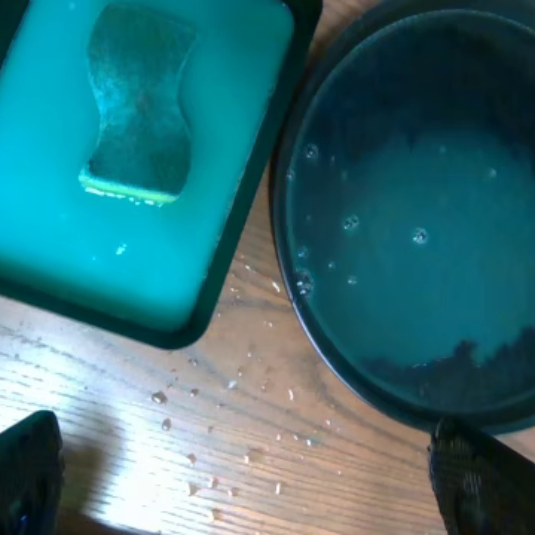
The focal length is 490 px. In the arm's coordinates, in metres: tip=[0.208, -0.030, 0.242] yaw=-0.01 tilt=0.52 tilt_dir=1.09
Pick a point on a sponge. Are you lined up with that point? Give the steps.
Sponge: pixel (137, 121)
Spot straight below the gripper: (153, 316)
Offset right in the image ~ -0.013 m
Offset up in the image ~ 0.128 m
Image right, in the arm's axes = (cos(yaw), sin(yaw)) = (cos(-0.01), sin(-0.01)) = (1.000, -0.010)
Image up, in the arm's axes = (-sin(yaw), cos(yaw)) = (0.010, 1.000)
Move = offset right * image right + offset up * image up = -0.013 * (1.000, -0.010) + 0.128 * (0.010, 1.000) = (-0.012, 0.128) m
Target = tip + move = (0.208, -0.030) + (-0.012, 0.128) = (0.196, 0.098) m
Length of the move = sqrt((-0.012)**2 + 0.128**2) = 0.129 m
Lined up (within 0.02 m)? 0.129 >= 0.02, so no
